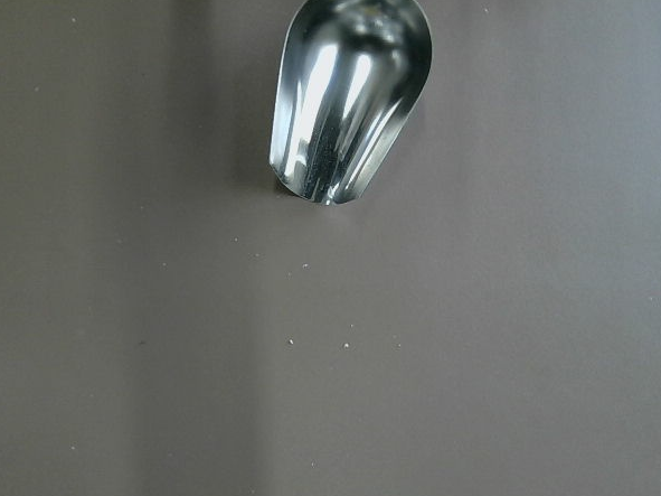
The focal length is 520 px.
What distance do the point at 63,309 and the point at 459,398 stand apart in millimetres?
290

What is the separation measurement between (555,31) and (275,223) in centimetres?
24.6

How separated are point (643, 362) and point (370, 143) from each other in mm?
250

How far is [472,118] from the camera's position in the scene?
37.3 centimetres

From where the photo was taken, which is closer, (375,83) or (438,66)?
(375,83)

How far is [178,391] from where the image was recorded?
36.9cm

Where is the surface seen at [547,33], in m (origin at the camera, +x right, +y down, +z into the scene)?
(0.158, -0.156, 0.375)

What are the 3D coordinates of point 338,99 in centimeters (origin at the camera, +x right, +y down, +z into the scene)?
(0.5, -10.1, 35.0)

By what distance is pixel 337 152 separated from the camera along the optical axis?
35.3 centimetres

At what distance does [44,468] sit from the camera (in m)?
0.368

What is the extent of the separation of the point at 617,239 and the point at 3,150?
447mm

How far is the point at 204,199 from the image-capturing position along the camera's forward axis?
0.372 metres

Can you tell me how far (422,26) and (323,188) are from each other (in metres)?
0.122

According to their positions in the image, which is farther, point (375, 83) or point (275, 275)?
point (275, 275)

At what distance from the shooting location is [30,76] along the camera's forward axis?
373 mm

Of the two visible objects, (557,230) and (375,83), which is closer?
(375,83)

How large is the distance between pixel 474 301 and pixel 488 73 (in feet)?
0.543

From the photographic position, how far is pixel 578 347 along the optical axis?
370mm

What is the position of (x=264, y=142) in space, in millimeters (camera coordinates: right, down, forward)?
(-48, -76, 373)

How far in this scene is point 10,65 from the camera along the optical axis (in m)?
0.373

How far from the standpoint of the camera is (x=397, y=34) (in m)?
0.342
